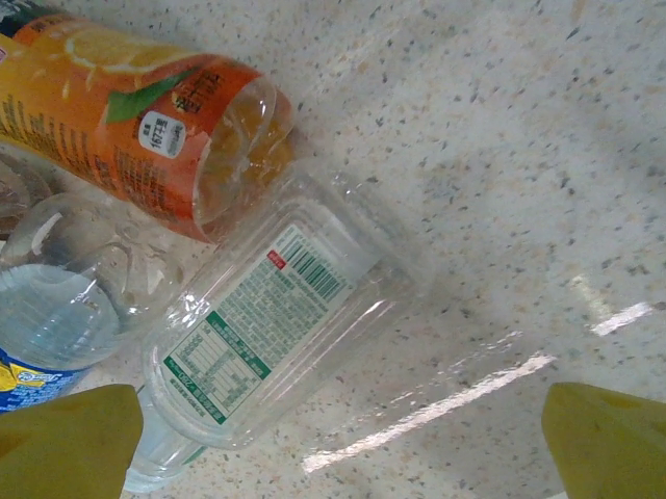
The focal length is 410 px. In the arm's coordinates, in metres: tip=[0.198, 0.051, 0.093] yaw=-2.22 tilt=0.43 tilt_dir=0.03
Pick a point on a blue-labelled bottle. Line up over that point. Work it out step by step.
Blue-labelled bottle: at (42, 338)
Going straight down, the gripper lands at: (394, 310)
Offset right in the image ≈ -0.130 m
Offset up in the image ≈ -0.006 m
Image right, in the arm's axes = (cos(yaw), sin(yaw)) = (cos(-2.22), sin(-2.22)) = (-0.605, -0.797)
Image up, in the arm's axes = (-sin(yaw), cos(yaw)) = (0.797, -0.605)
Move = offset right · image right + offset up · image up = -0.130 · (-0.605, -0.797) + (-0.006) · (0.797, -0.605) = (0.074, 0.107) m
Goal = tip + move = (0.198, 0.051) + (0.074, 0.107) = (0.272, 0.158) m
Length of the move = √(0.074² + 0.107²) = 0.130 m
Lined up before the move (within 0.02 m)? 0.130 ≥ 0.02, so no
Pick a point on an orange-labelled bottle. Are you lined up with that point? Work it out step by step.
Orange-labelled bottle: at (135, 109)
Going straight down, the gripper lands at: (394, 310)
Offset right in the image ≈ -0.068 m
Offset up in the image ≈ 0.074 m
Image right, in the arm's axes = (cos(yaw), sin(yaw)) = (cos(-2.22), sin(-2.22)) = (-0.605, -0.797)
Image up, in the arm's axes = (-sin(yaw), cos(yaw)) = (0.797, -0.605)
Move = offset right · image right + offset up · image up = -0.068 · (-0.605, -0.797) + 0.074 · (0.797, -0.605) = (0.100, 0.009) m
Goal = tip + move = (0.198, 0.051) + (0.100, 0.009) = (0.298, 0.060) m
Length of the move = √(0.100² + 0.009²) = 0.100 m
Lined up (within 0.02 m)? 0.100 ≥ 0.02, so no
